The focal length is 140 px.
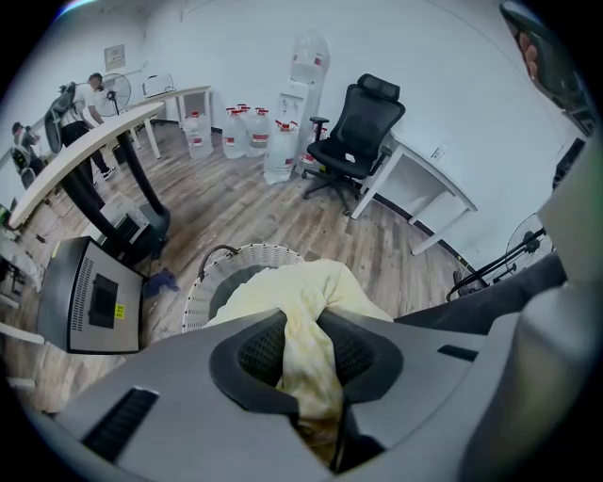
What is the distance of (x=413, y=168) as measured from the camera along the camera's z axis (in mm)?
1250

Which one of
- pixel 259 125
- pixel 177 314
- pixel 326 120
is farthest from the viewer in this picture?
pixel 259 125

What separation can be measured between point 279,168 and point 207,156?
3.591ft

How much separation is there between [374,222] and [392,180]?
600 mm

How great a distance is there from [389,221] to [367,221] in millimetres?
355

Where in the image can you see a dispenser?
(300, 104)

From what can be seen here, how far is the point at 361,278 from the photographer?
102.8cm

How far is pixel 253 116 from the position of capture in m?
1.381

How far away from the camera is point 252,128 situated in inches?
57.86

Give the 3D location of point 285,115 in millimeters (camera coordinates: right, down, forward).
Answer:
(-161, -1275, 1190)

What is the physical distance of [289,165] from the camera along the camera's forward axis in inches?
53.61

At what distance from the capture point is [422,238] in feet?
4.985

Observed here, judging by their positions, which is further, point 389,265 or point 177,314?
point 389,265

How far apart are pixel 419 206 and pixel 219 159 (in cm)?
262.0

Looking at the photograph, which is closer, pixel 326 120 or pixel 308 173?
pixel 326 120

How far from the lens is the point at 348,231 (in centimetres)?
128.6

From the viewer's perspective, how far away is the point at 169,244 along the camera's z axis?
2.697ft

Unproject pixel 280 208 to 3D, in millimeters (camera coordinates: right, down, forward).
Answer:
(-193, -276, 1262)
